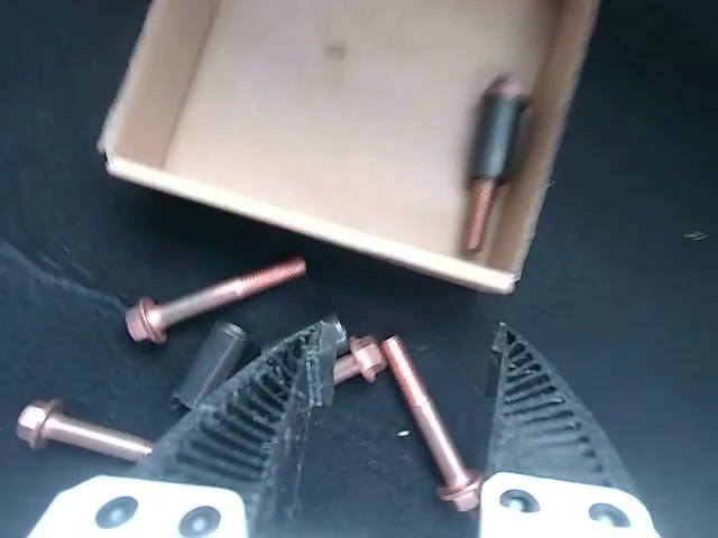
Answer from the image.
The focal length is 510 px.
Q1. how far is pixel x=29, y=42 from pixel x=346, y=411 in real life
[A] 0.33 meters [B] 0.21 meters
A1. B

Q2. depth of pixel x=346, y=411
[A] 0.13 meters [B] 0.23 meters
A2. B

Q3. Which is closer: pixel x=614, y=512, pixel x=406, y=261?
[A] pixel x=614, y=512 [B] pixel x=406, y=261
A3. A

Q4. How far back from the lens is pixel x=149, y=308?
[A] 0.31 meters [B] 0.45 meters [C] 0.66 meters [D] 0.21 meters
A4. D

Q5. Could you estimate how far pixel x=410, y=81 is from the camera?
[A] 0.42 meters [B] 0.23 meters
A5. B

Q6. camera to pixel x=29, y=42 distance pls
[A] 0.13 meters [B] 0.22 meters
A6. B

